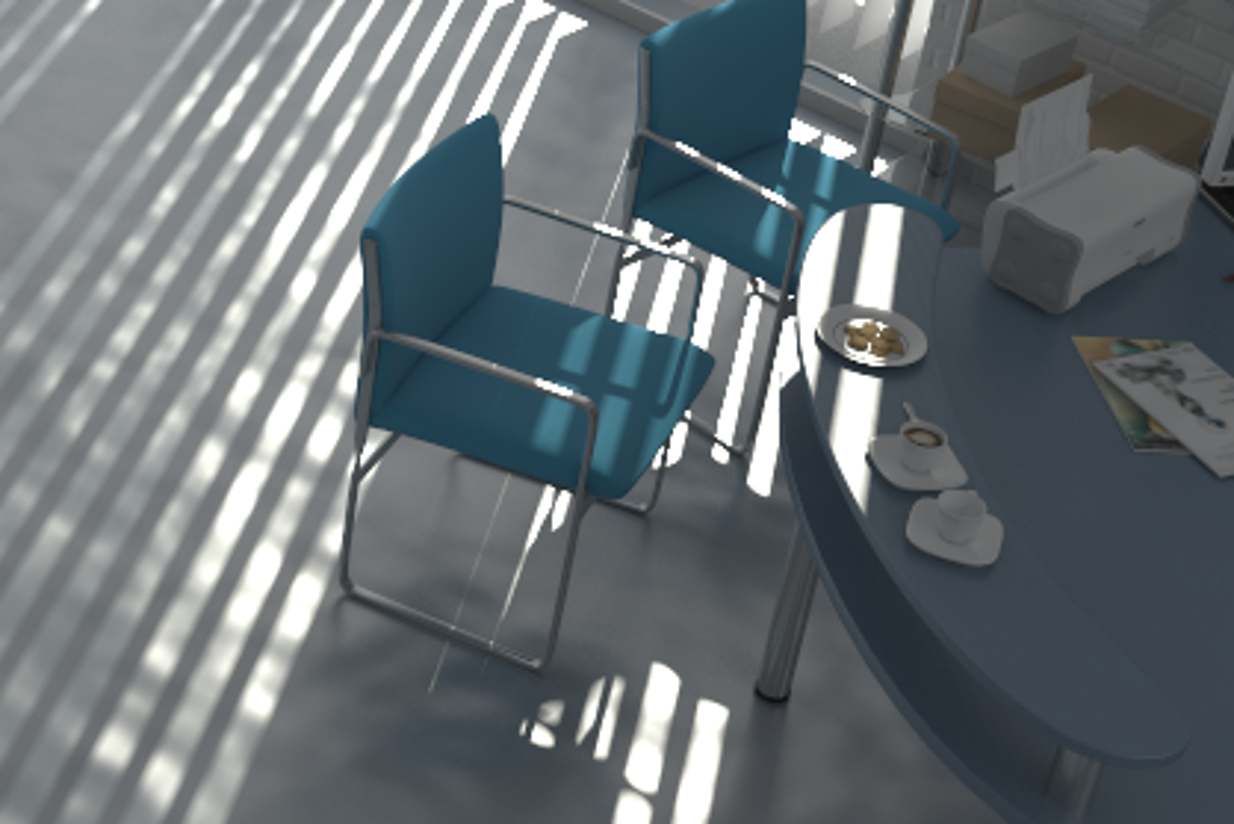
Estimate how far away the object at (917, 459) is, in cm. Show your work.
Edges: (869, 460), (958, 461)
Physical size: about 11.7 cm
Size in pixels = sqrt((958 - 869)^2 + (461 - 460)^2) = 89 px
Focal length: about 2620 px
Depth = focal length * physical size / size in pixels = 2620 * 11.7 / 89 = 344.4 cm
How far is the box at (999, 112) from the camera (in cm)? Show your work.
Edges: (974, 160), (1076, 61)
Physical size: about 31.0 cm
Size in pixels = sqrt((1076 - 974)^2 + (160 - 61)^2) = 142 px
Depth = focal length * physical size / size in pixels = 2620 * 31.0 / 142 = 572.0 cm
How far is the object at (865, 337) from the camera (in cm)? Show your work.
Edges: (818, 326), (928, 349)
Physical size: about 15.9 cm
Size in pixels = sqrt((928 - 818)^2 + (349 - 326)^2) = 112 px
Depth = focal length * physical size / size in pixels = 2620 * 15.9 / 112 = 371.9 cm
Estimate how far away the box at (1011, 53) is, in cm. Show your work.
Edges: (962, 55), (1074, 55)
Physical size: about 24.1 cm
Size in pixels = 1074 - 962 = 112 px
Depth = focal length * physical size / size in pixels = 2620 * 24.1 / 112 = 563.8 cm
